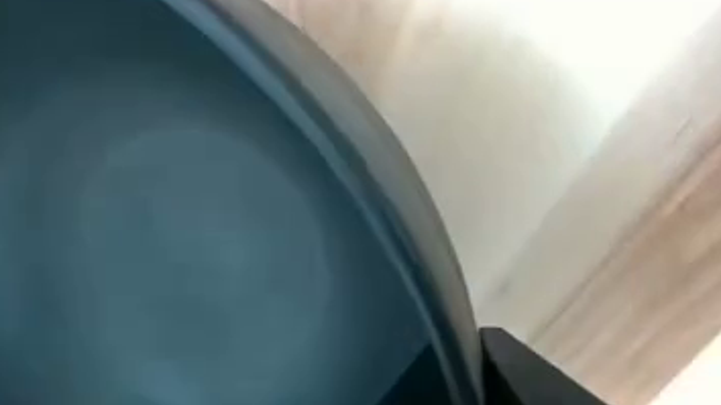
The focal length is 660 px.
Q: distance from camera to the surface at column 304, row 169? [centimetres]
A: 12.7 cm
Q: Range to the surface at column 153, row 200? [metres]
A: 0.137 m
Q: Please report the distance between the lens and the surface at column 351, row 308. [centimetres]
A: 13.0 cm
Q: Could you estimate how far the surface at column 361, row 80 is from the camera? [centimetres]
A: 15.1 cm
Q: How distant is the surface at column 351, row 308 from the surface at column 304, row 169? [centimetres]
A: 2.9 cm
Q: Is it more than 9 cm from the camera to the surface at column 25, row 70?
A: yes
